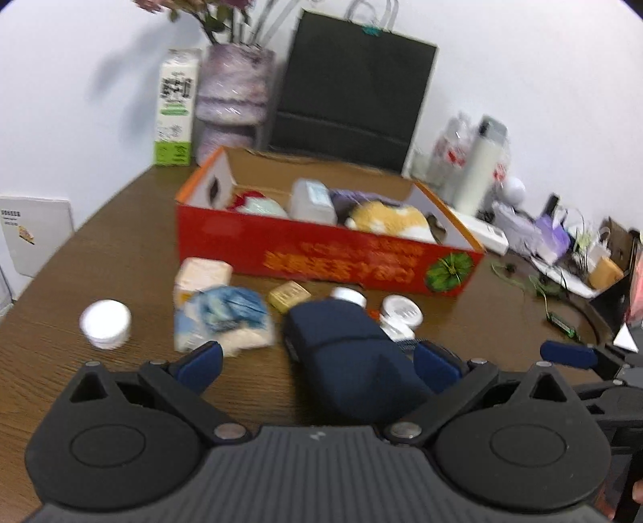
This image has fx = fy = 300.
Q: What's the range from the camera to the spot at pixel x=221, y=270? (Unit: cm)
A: 24.2cm
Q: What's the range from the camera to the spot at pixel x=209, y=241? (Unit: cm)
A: 26.2cm
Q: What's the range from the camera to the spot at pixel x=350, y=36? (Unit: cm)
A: 39.9cm
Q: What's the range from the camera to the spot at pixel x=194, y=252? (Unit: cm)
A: 26.8cm
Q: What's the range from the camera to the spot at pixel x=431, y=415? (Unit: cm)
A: 6.5cm
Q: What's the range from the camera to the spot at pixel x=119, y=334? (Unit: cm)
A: 18.4cm
